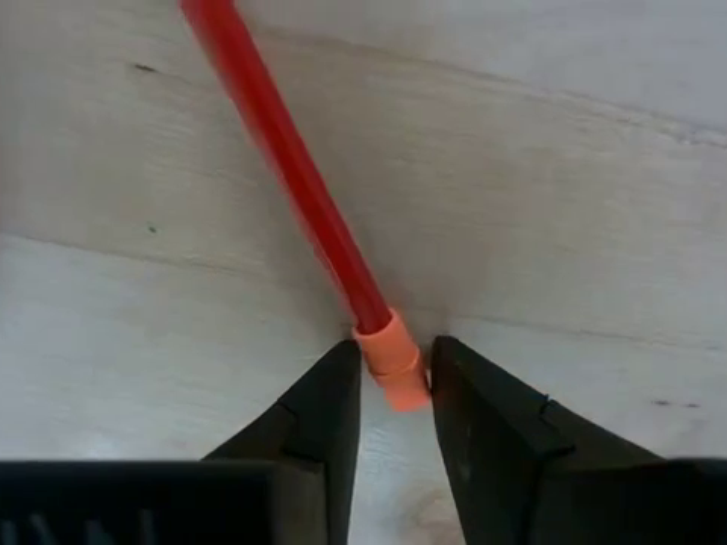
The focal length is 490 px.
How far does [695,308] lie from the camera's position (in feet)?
0.32

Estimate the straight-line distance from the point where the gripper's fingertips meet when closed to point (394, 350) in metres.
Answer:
0.01

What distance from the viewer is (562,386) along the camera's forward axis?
105 mm

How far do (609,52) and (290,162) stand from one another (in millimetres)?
54

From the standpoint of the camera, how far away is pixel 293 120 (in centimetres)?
8.3

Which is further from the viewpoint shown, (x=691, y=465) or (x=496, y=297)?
(x=496, y=297)

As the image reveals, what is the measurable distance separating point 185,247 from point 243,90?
0.03 meters

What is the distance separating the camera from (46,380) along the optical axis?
104 millimetres

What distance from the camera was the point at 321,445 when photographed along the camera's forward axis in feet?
0.21

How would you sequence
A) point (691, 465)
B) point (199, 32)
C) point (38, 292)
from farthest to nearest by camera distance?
point (38, 292) > point (199, 32) > point (691, 465)

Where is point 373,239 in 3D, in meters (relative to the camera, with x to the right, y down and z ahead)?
(0.002, -0.006, 0.092)

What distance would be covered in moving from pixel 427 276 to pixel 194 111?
0.05m

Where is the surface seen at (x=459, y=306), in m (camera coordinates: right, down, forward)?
(0.019, 0.007, 0.098)

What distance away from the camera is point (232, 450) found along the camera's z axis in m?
0.06

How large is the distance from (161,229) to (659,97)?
0.09 m

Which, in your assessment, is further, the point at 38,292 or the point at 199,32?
the point at 38,292

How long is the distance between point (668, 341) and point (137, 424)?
115mm

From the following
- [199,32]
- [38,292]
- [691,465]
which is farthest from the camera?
[38,292]

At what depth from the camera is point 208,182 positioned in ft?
0.28

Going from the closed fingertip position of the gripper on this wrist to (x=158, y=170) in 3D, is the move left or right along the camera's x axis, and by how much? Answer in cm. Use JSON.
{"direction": "left", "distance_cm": 4.2}

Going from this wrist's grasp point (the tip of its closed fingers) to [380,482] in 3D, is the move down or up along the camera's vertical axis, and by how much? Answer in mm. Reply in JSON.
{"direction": "down", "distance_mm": 29}

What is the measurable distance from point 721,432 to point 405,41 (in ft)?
0.35

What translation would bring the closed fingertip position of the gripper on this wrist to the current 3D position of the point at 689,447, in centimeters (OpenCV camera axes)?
(6.8, 1.9, 0.2)

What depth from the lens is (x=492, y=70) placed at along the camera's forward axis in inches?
3.19

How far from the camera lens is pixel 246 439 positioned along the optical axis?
0.06m

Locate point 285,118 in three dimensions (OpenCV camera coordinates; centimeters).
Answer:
(-1.3, -2.5, 7.8)

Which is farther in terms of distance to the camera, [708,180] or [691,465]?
[708,180]
